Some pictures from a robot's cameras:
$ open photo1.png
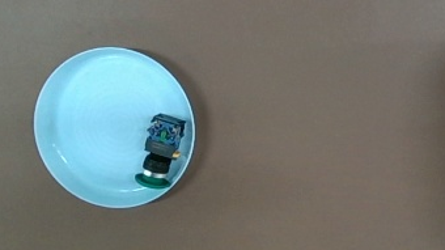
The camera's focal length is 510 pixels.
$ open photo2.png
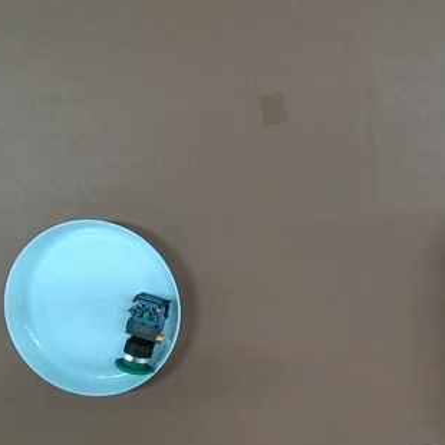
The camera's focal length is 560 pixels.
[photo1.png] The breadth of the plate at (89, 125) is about 18.7 centimeters.
